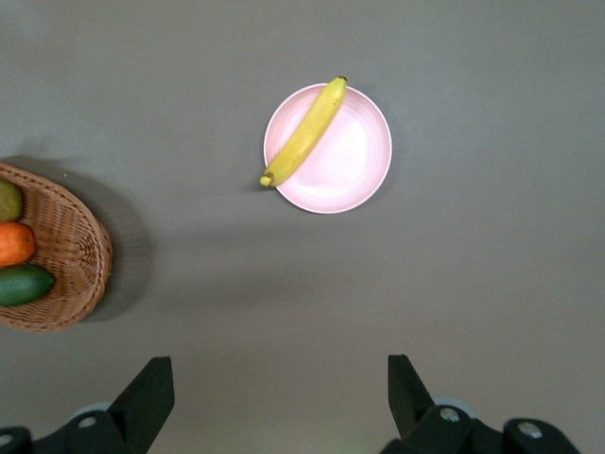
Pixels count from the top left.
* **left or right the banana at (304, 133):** Right
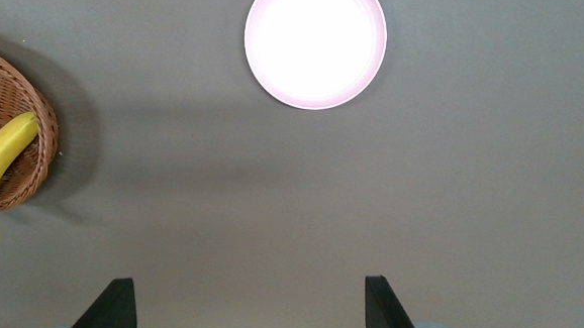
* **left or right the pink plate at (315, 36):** Right
